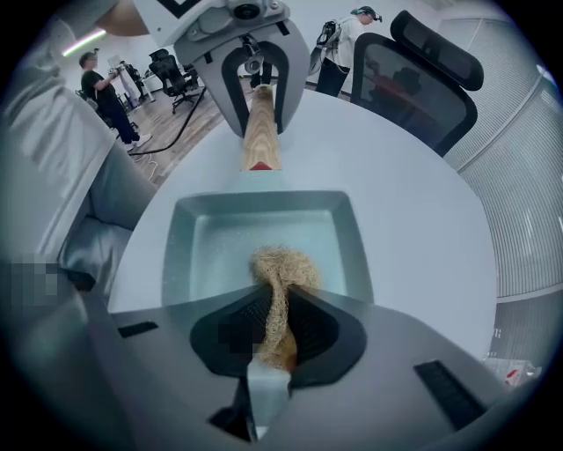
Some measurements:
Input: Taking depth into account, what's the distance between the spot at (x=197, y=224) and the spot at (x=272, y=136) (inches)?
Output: That's roughly 4.5 in.
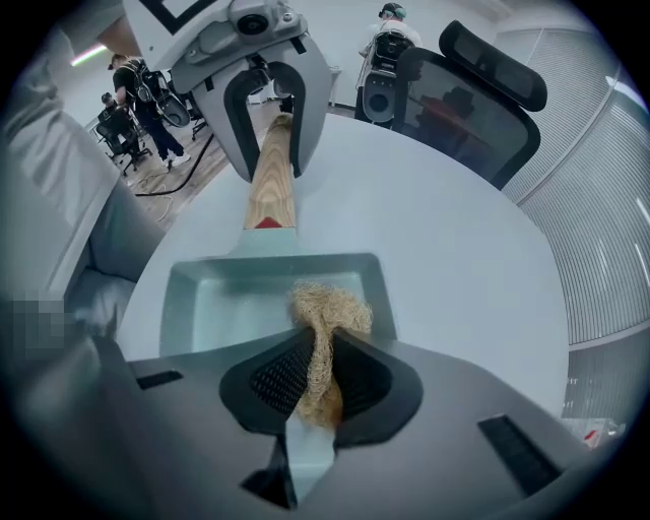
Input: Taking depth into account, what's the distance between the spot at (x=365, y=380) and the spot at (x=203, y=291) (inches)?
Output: That's roughly 5.4 in.
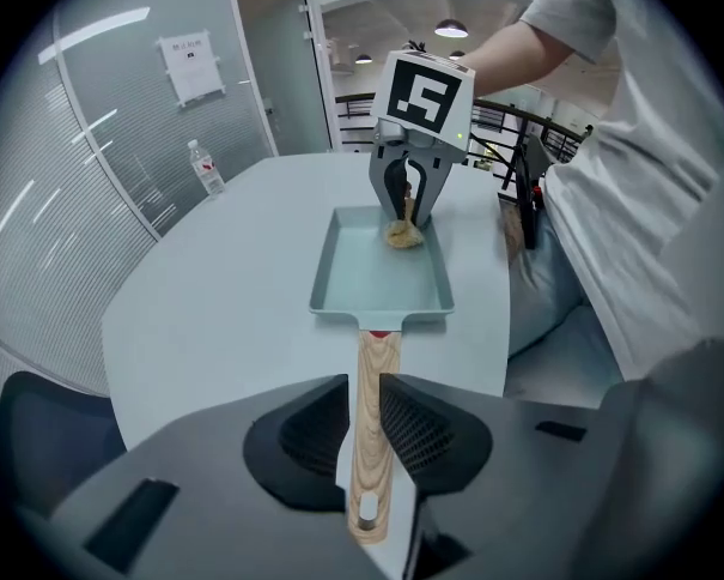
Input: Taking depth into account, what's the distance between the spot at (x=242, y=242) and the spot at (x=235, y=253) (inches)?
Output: That's roughly 1.1 in.
